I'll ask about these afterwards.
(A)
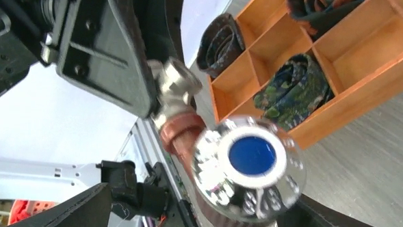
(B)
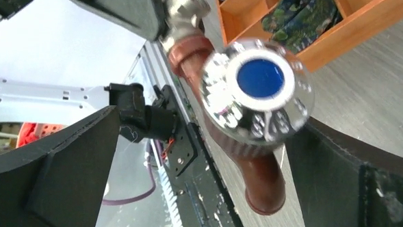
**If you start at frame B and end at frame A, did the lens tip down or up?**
Up.

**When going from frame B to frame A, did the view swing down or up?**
Up.

